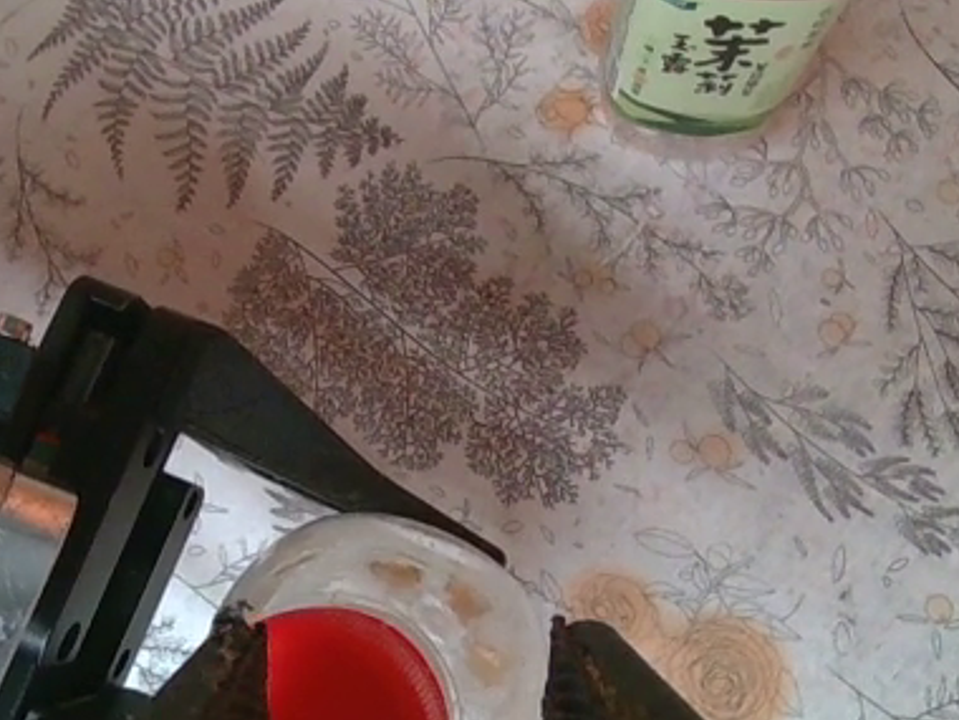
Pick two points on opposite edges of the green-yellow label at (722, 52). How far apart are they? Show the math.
Real size ≈ 5.5 cm
Edges: (625, 32), (803, 70)
Apparent size = sqrt((803 - 625)^2 + (70 - 32)^2) = 182 px
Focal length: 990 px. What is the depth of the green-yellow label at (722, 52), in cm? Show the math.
Depth = focal length * real size / apparent size = 990 * 5.5 / 182 = 29.9 cm
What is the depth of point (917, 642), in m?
0.326
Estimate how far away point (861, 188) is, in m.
0.360
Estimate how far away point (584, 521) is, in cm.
34.4
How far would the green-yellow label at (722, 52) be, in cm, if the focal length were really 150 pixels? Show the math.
Depth = focal length * real size / apparent size = 150 * 5.5 / 182 = 4.5 cm
